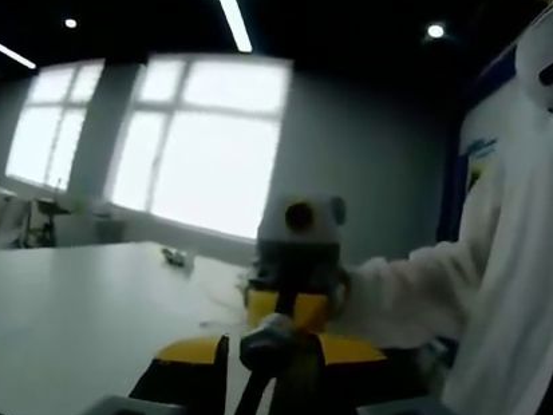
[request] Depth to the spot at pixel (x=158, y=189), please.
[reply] That's 2.59 m.
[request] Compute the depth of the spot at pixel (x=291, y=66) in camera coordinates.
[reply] Roughly 2.52 m.
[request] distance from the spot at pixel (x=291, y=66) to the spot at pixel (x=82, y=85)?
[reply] Straight line: 2.55 m.
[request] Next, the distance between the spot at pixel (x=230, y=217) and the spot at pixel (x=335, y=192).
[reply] My estimate is 0.95 m.
